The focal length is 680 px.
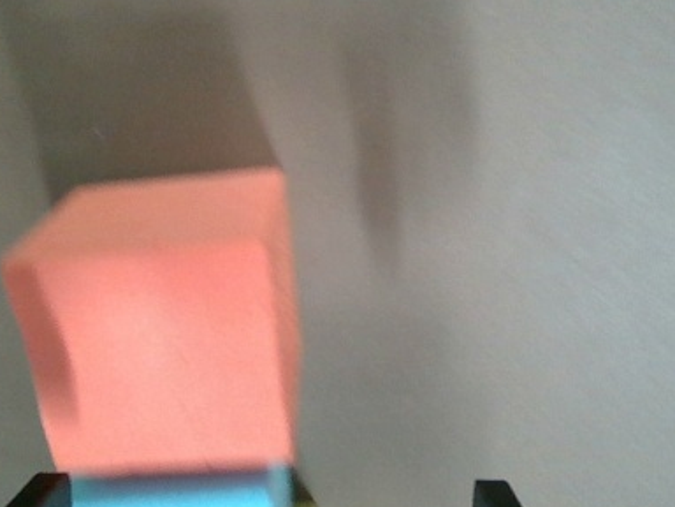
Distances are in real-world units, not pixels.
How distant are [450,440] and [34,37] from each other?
185 millimetres

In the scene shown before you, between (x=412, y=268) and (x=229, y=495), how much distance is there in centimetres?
8.5

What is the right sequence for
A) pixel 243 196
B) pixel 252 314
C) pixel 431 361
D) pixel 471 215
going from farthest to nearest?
pixel 431 361, pixel 471 215, pixel 243 196, pixel 252 314

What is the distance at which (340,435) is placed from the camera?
24.3 cm

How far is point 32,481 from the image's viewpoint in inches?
5.58

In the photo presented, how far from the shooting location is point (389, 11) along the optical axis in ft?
0.589

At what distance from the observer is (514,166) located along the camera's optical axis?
19.3 centimetres

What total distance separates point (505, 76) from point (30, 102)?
5.47 inches

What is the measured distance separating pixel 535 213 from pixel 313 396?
0.320 ft

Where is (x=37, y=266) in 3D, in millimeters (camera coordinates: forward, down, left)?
(147, 3, 66)

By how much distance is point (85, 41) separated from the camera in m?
0.192

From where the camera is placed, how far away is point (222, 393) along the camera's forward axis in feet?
0.527

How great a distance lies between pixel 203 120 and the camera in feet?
0.651

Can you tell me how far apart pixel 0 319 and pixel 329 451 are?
0.418 feet

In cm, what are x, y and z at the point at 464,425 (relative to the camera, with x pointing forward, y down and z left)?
(23.4, 5.9, -4.3)

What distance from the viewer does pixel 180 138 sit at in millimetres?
202

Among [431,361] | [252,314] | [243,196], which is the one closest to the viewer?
[252,314]

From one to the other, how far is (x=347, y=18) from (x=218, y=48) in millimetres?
37

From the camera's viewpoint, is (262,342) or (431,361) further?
(431,361)

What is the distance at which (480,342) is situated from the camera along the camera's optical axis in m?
0.219

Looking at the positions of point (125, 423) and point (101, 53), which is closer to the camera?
point (125, 423)

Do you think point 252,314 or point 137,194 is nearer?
point 252,314

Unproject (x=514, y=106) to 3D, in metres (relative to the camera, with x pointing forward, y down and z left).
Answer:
(0.186, -0.040, -0.048)
